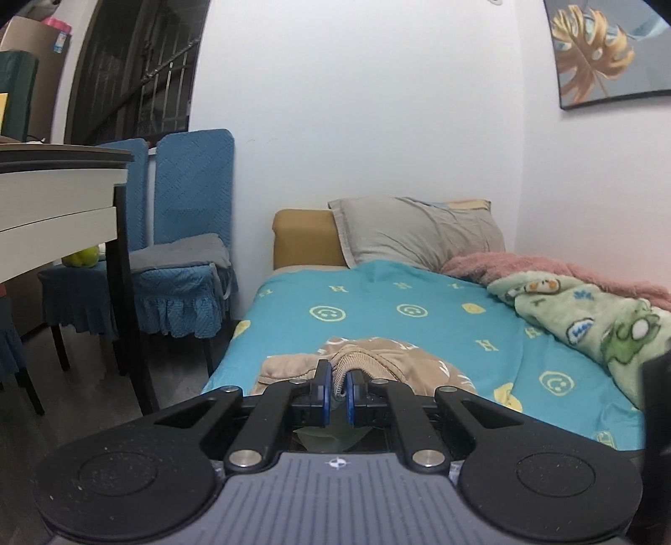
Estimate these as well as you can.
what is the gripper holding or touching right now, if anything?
it looks like the gripper's fingertips are at the crumpled tan patterned cloth on the bed, though it's hard to tell if they're gripping it.
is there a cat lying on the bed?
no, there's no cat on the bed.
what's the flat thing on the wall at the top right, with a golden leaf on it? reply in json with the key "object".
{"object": "wall picture"}
The green cartoon blanket at (587, 318) — depth (millimetres)?
roughly 549 millimeters
what's the real distance the tan headboard block at (303, 236) to the pink blanket at (545, 268)
(in millimetres)
roughly 809 millimeters
